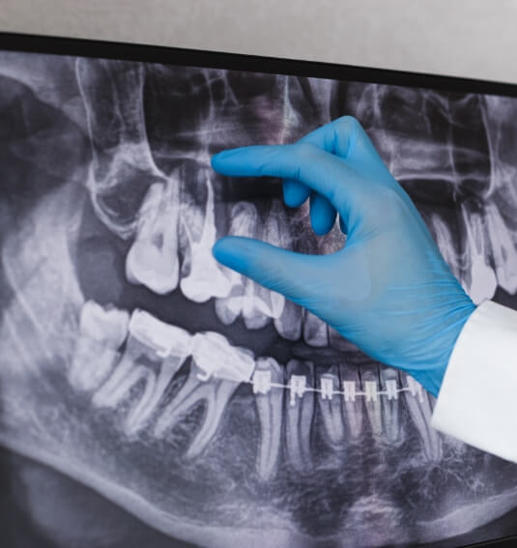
Q1. Depth of the blue nitrile glove from the viewer?
A1. approximately 43 centimetres

Q2. What depth would a depth sensor at the camera report for point (267, 63)?
A2. approximately 45 centimetres

Q3. Which is farther from the spot the photo was taken from, point (337, 78) or point (24, 402)?
A3. point (337, 78)

Q4. If I'm looking through this camera, how far away is point (84, 105)?
A4. approximately 41 centimetres

